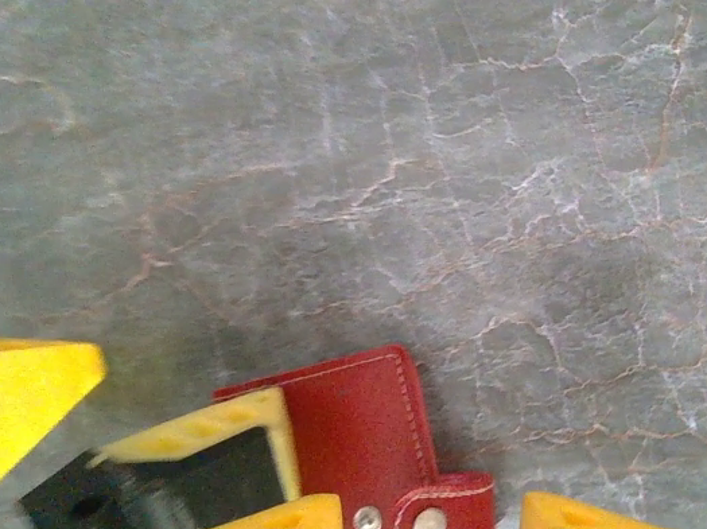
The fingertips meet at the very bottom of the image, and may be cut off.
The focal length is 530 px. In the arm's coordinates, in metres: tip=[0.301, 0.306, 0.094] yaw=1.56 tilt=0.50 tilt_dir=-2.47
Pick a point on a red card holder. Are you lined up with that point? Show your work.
Red card holder: at (364, 447)
Where the gripper would land: (509, 413)
Gap right in the image: about -0.044 m
Gap up in the image: about -0.011 m
Image right, in the arm's axes = (cos(yaw), sin(yaw)) = (cos(1.56), sin(1.56)) = (0.011, 1.000)
Image up, in the arm's axes = (-sin(yaw), cos(yaw)) = (-1.000, 0.011)
Move = gap right * image right + gap up * image up = -0.044 * (0.011, 1.000) + (-0.011) * (-1.000, 0.011) = (0.011, -0.044) m
Target = tip + move = (0.301, 0.306) + (0.011, -0.044) = (0.312, 0.262) m
Length of the move = sqrt(0.011^2 + (-0.044)^2) = 0.045 m
Lined up (within 0.02 m)? 0.045 >= 0.02, so no
